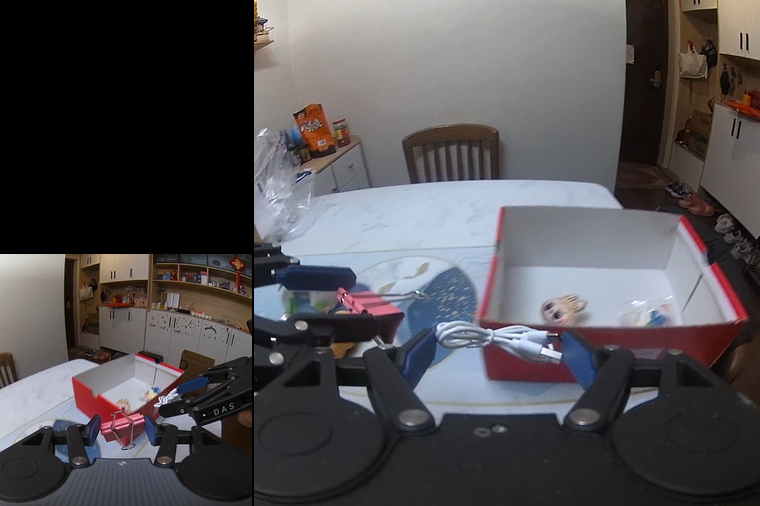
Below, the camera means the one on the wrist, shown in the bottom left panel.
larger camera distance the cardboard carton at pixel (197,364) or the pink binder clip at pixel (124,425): the cardboard carton
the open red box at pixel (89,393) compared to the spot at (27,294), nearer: the open red box at pixel (89,393)
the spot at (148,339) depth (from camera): 7.0 feet
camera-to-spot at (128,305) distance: 6.9 feet
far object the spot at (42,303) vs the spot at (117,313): the spot at (117,313)
